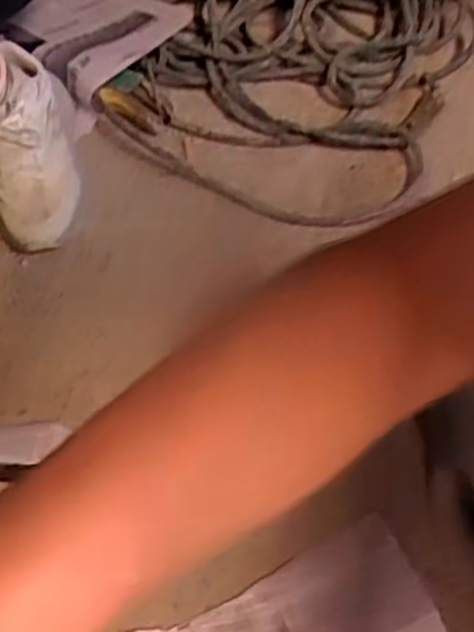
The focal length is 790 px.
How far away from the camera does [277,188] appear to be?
1006 mm

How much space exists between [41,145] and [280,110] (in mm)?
320

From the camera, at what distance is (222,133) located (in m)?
1.033

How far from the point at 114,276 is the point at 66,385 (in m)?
0.163

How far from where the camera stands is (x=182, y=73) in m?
1.088

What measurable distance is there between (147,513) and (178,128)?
84.4cm

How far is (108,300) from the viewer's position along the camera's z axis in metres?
0.919

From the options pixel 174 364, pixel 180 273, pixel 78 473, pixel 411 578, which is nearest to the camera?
pixel 78 473

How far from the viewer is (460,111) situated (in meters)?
1.088

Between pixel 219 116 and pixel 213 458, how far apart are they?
0.839 meters

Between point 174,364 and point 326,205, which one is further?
point 326,205

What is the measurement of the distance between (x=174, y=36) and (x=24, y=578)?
97.2 centimetres

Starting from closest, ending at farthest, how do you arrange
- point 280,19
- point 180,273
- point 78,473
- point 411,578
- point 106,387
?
1. point 78,473
2. point 411,578
3. point 106,387
4. point 180,273
5. point 280,19

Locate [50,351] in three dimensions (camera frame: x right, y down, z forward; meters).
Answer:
(-0.204, 0.039, 0.858)

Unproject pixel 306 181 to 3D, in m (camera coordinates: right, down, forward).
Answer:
(0.088, -0.170, 1.007)

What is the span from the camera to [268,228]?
38.21 inches

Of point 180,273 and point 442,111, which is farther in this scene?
point 442,111

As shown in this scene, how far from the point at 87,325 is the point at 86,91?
13.78 inches

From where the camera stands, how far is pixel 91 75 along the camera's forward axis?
3.437 feet

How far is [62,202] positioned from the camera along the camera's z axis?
3.086 feet

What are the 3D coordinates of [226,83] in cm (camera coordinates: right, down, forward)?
(-1.5, -31.4, 107.9)

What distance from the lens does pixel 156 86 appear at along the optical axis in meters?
1.071

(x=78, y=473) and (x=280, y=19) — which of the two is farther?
(x=280, y=19)
